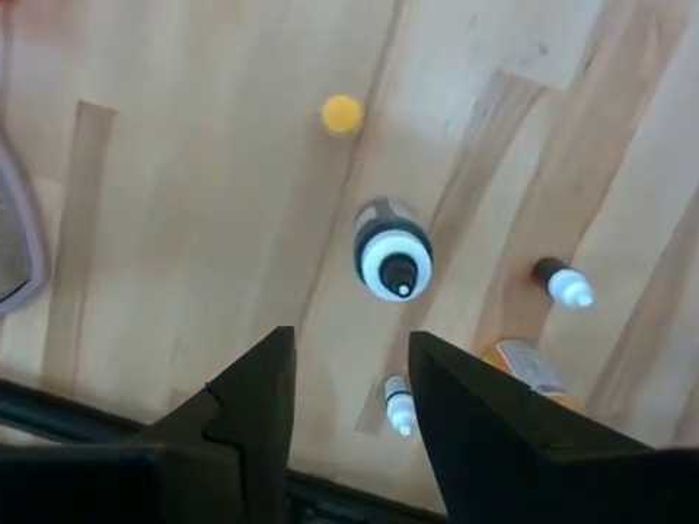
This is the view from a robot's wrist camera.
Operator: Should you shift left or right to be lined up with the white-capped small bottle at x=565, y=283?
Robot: right
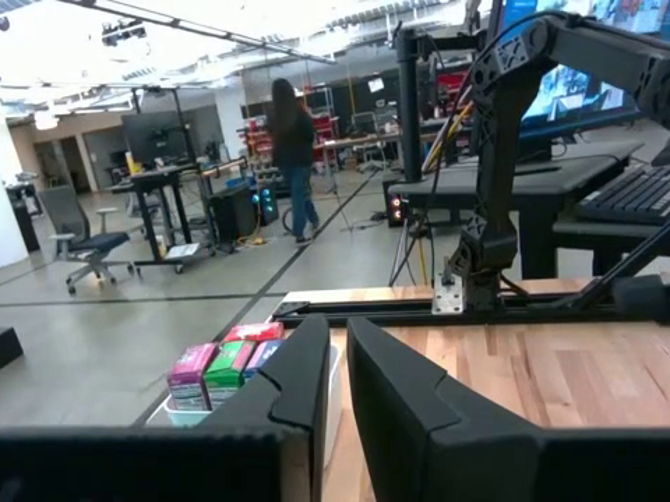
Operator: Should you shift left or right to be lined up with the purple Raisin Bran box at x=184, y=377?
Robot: left
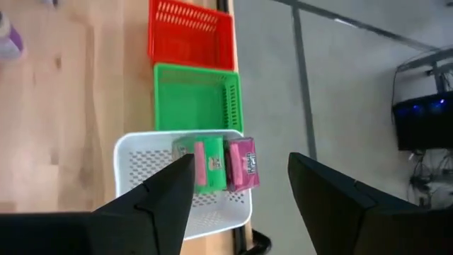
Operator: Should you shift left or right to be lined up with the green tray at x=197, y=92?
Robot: left
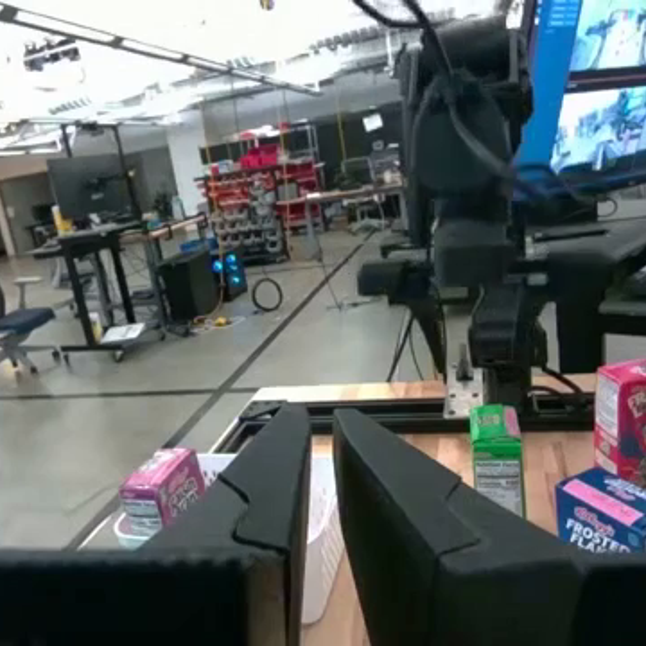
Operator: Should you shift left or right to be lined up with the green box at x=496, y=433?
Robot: right
